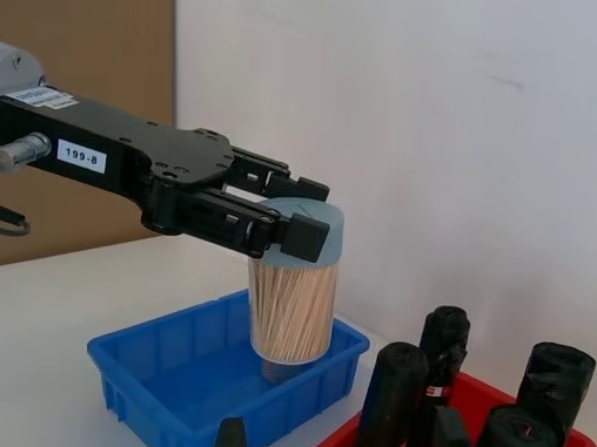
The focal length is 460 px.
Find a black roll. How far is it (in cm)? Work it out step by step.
Pixel: (400, 372)
Opposite edges: (358, 425), (406, 439)
Size in the image = sqrt((406 - 358)**2 + (439 - 425)**2) = 50 px
Real size ~ 3.6 cm
Distance = focal length * real size / size in the image = 460 * 3.6 / 50 = 33.1 cm
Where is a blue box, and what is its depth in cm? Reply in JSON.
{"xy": [181, 372], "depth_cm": 52.9}
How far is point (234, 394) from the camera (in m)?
0.514
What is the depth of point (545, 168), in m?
0.471
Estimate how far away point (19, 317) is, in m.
0.583
